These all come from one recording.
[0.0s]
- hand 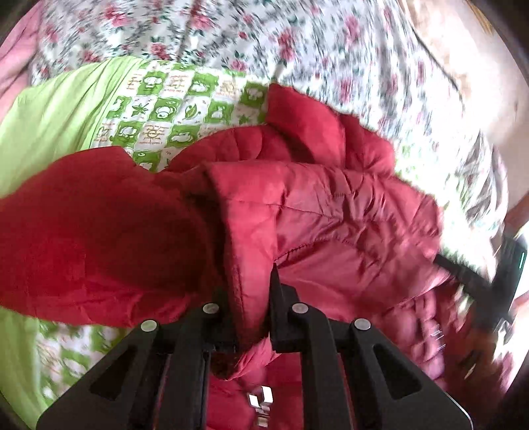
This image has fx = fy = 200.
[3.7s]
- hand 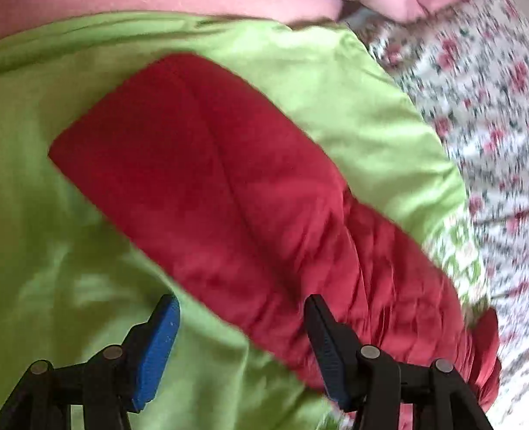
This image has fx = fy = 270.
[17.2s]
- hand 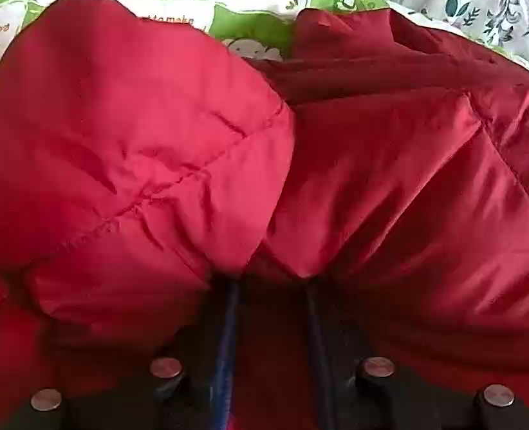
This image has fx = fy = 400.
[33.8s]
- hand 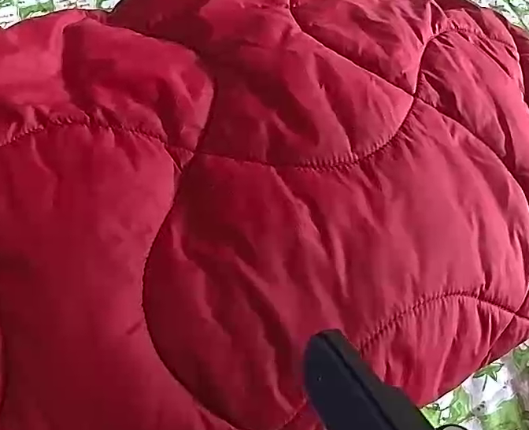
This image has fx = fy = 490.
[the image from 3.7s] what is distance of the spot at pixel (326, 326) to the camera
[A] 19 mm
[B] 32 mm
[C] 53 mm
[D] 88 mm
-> D
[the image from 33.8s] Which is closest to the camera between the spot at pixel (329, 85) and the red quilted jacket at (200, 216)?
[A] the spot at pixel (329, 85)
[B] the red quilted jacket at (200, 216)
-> B
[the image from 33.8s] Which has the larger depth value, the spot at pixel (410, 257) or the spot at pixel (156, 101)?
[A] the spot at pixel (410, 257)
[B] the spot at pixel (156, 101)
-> B
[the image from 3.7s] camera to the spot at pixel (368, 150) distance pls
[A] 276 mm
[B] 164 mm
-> A
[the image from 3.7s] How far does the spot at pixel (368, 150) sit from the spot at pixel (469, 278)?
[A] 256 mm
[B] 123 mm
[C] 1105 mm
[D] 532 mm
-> A
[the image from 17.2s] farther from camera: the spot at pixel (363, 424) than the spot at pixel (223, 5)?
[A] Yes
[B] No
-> B
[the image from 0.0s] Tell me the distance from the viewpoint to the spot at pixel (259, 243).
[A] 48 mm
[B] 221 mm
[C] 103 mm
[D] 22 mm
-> C
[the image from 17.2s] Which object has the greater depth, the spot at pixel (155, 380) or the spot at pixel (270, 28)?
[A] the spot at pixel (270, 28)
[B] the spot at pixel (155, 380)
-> A
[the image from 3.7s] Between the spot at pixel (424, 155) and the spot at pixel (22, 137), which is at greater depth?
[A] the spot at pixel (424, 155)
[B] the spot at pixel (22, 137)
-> A
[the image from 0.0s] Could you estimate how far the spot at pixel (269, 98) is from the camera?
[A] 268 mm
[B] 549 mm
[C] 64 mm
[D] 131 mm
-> A
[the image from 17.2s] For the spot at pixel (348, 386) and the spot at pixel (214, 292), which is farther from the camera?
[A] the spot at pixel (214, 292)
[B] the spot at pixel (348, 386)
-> A
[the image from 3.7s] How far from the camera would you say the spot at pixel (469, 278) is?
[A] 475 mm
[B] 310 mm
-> B
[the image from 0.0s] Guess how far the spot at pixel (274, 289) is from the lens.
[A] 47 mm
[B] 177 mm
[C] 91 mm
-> C
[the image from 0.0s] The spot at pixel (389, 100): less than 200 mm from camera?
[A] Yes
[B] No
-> B
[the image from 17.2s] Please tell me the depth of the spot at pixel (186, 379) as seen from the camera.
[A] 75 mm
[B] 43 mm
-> A
